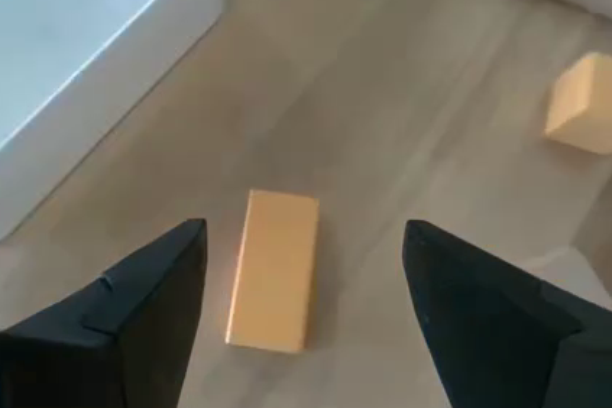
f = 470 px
Would the orange block located at <269, 311> make it through a 6.8 cm-wide passage? Yes
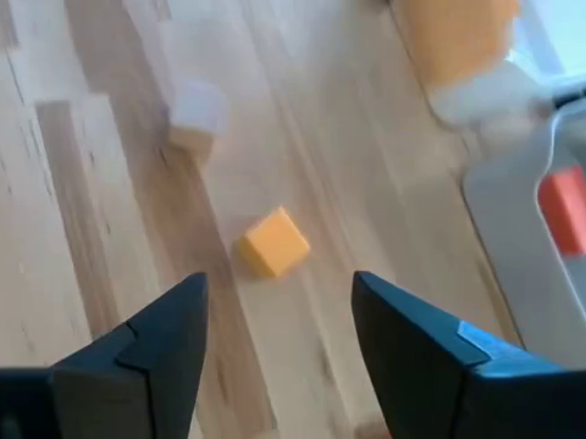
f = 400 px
Would the orange cube located at <272, 248> make it through a 7.8 cm-wide passage? Yes
